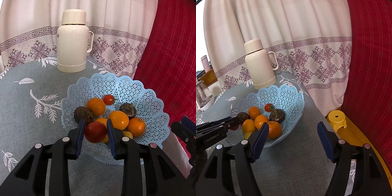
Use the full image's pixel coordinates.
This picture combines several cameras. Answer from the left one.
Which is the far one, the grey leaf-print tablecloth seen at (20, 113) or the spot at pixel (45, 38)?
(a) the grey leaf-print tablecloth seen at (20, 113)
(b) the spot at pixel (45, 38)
b
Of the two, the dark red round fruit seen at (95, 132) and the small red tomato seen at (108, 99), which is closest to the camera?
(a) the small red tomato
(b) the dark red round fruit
b
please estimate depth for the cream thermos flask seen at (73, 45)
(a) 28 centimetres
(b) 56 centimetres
a
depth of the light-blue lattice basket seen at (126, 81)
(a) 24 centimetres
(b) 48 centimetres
a
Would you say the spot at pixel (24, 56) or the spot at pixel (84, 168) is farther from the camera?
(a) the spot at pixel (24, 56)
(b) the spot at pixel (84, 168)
a
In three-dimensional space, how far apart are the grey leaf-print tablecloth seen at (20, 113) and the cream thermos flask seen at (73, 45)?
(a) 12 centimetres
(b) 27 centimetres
b
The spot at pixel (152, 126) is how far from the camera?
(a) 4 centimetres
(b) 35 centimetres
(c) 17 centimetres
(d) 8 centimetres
c
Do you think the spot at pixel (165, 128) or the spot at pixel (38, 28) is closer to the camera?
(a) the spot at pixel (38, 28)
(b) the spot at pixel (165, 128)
b
